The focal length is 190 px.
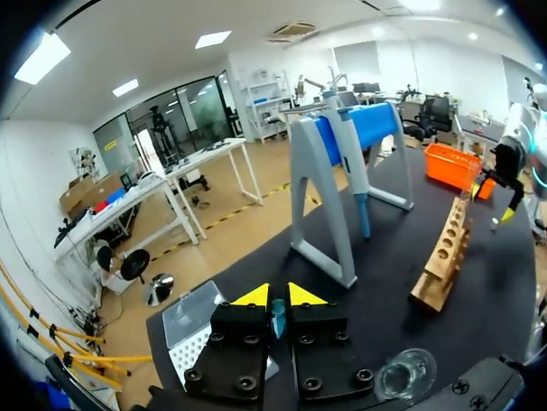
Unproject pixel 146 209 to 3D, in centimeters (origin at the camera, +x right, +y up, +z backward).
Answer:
(-234.7, -4.2, -299.3)

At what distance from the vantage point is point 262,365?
0.202 ft

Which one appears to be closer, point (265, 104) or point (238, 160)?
point (238, 160)

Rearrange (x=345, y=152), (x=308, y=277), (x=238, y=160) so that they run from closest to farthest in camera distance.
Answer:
(x=345, y=152)
(x=308, y=277)
(x=238, y=160)

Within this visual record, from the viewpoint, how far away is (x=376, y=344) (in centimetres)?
19.9

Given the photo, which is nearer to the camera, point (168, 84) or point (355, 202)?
point (355, 202)

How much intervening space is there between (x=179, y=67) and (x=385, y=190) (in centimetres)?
510.2

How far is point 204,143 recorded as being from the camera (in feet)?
17.26

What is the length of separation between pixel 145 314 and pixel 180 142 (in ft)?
16.04

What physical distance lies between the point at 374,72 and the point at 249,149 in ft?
14.11

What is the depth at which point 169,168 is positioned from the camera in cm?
161.7

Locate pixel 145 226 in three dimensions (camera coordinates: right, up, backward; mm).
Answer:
(-1954, -295, -2451)

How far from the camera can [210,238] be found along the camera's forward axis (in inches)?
71.79

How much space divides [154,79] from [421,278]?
5.62 meters

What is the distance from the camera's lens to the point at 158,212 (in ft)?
8.90

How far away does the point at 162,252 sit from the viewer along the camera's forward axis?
5.972ft

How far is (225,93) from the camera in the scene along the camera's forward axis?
497.6 cm

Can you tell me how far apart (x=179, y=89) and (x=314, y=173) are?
19.240ft

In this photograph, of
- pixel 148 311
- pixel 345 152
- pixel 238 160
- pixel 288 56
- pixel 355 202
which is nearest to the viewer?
pixel 345 152

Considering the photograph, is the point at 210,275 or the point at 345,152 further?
the point at 210,275

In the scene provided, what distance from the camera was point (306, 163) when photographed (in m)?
0.24

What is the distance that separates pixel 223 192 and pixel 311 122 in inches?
99.47

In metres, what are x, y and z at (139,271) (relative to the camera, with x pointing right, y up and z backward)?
(-0.997, -0.474, -1.104)
